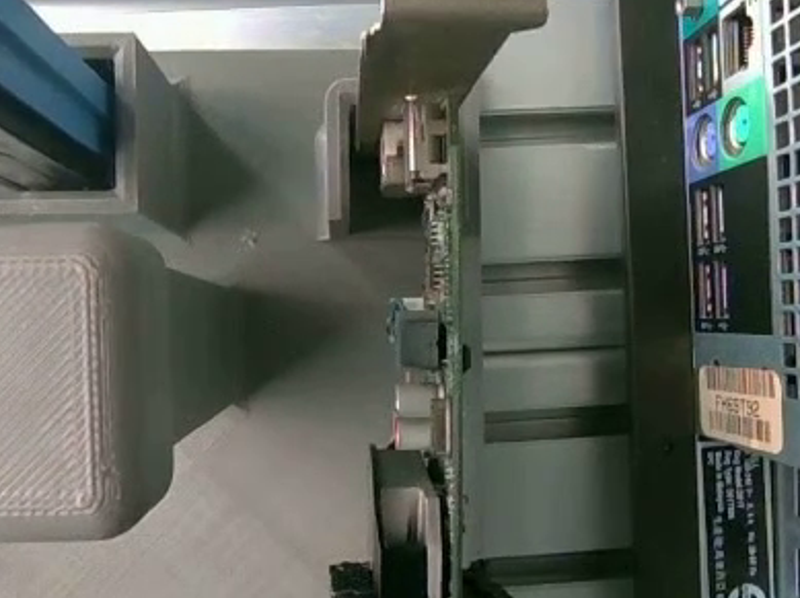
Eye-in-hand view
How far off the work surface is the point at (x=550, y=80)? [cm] 0.0 centimeters.
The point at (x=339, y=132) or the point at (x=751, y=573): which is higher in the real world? The point at (x=339, y=132).
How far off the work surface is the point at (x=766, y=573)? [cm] 1.7 centimeters.
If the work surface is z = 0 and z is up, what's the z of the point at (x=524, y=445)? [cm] 0.0 centimeters.
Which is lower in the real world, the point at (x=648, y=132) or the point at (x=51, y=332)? The point at (x=648, y=132).
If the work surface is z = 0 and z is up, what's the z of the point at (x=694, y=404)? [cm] 1.6 centimeters.
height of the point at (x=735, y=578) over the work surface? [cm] 1.6 centimeters.
